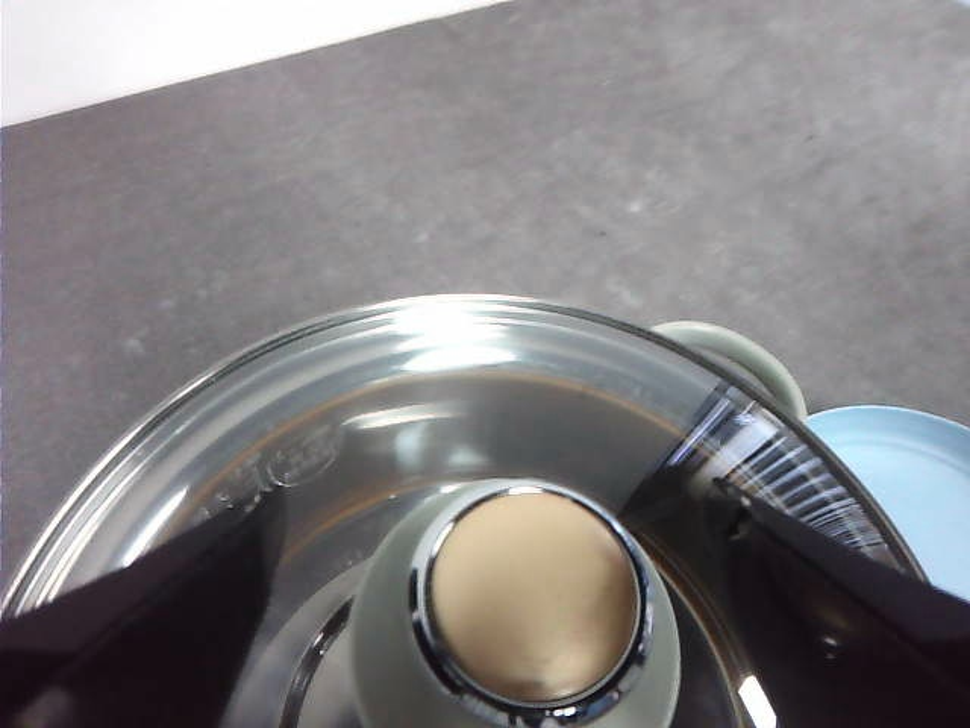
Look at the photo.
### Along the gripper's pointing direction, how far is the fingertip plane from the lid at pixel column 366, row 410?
87 mm

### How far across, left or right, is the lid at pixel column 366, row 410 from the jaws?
Left: 42 mm

